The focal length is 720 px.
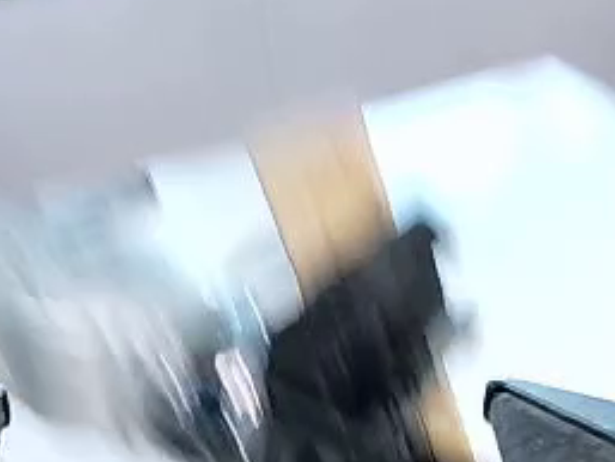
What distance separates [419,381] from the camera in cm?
21.4

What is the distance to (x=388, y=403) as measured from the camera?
0.685 feet

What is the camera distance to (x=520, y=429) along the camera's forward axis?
92 mm

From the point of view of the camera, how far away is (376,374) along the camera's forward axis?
8.39 inches

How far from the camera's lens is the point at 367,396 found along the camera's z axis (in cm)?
21.0

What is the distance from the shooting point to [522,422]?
0.091 metres

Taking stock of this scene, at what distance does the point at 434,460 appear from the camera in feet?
0.657
